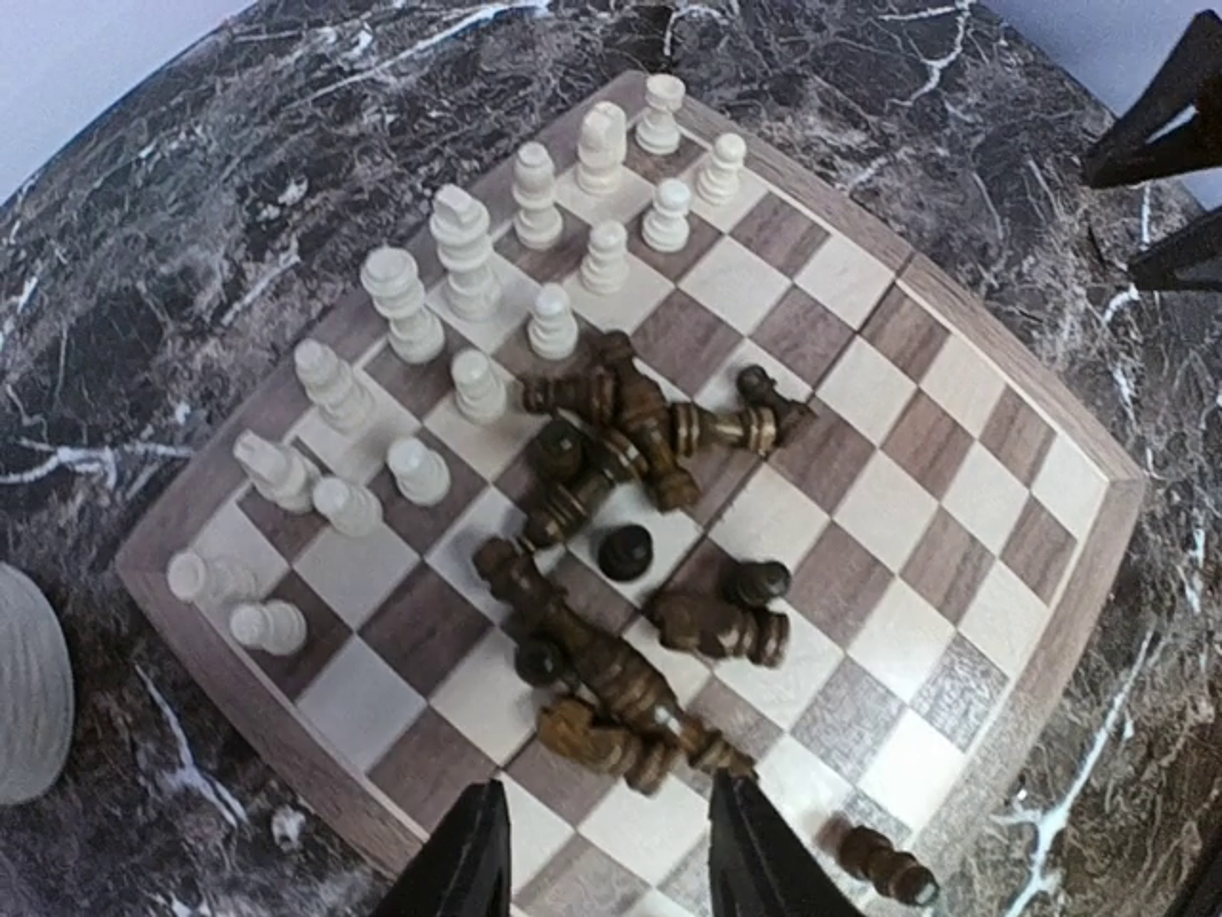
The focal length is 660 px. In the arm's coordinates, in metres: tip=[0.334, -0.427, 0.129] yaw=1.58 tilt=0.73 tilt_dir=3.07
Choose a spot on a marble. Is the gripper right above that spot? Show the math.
Marble: pixel (176, 249)
Where the gripper would land: (590, 750)
Gap right in the picture ≈ -0.184 m
Gap up in the picture ≈ 0.193 m
Picture right, in the arm's axes = (cos(yaw), sin(yaw)) = (cos(1.58), sin(1.58)) = (-0.009, 1.000)
Picture up, in the arm's axes = (-sin(yaw), cos(yaw)) = (-1.000, -0.009)
Move = gap right * picture right + gap up * picture up = -0.184 * (-0.009, 1.000) + 0.193 * (-1.000, -0.009) = (-0.191, -0.186) m
Target = tip + move = (0.334, -0.427) + (-0.191, -0.186) = (0.143, -0.613) m
Distance to move = sqrt((-0.191)^2 + (-0.186)^2) = 0.267 m
Lined up (within 0.02 m)? 0.267 >= 0.02, so no
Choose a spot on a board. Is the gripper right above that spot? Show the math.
Board: pixel (948, 516)
Where the gripper would land: (590, 750)
Gap right in the picture ≈ 0.123 m
Gap up in the picture ≈ 0.065 m
Picture right, in the arm's axes = (cos(yaw), sin(yaw)) = (cos(1.58), sin(1.58)) = (-0.009, 1.000)
Picture up, in the arm's axes = (-sin(yaw), cos(yaw)) = (-1.000, -0.009)
Move = gap right * picture right + gap up * picture up = 0.123 * (-0.009, 1.000) + 0.065 * (-1.000, -0.009) = (-0.066, 0.122) m
Target = tip + move = (0.334, -0.427) + (-0.066, 0.122) = (0.268, -0.305) m
Distance to move = sqrt((-0.066)^2 + 0.122^2) = 0.139 m
Lined up (within 0.02 m)? 0.139 >= 0.02, so no
